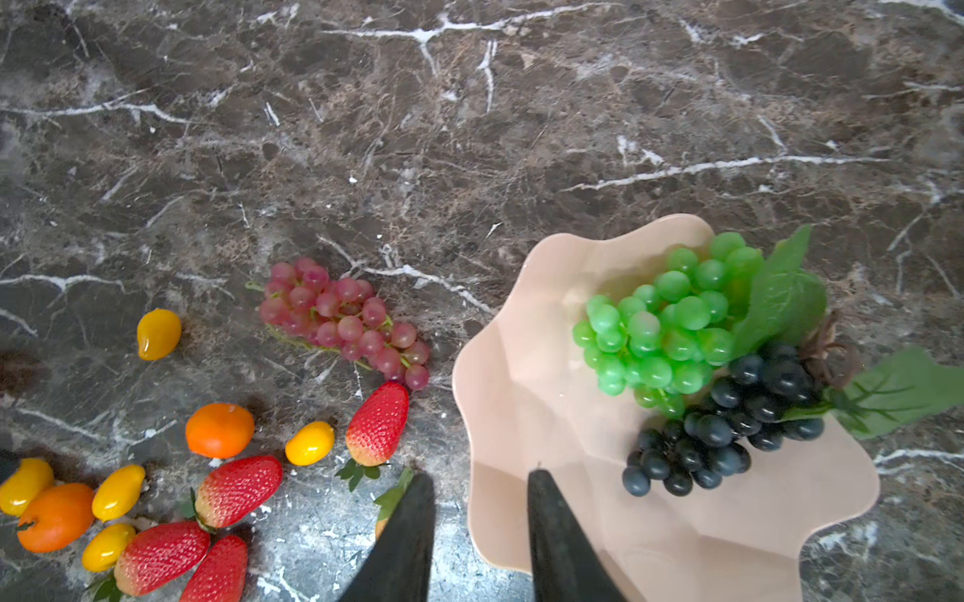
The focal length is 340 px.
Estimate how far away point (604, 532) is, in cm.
24.1
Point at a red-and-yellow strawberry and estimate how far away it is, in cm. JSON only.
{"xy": [162, 553], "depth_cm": 24.8}
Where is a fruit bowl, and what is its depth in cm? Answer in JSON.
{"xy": [714, 544], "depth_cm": 22.7}
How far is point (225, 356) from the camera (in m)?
0.292
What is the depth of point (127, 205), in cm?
31.6
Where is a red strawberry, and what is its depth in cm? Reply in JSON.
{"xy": [242, 483], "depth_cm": 25.2}
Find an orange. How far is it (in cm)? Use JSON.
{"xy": [219, 431], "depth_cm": 24.8}
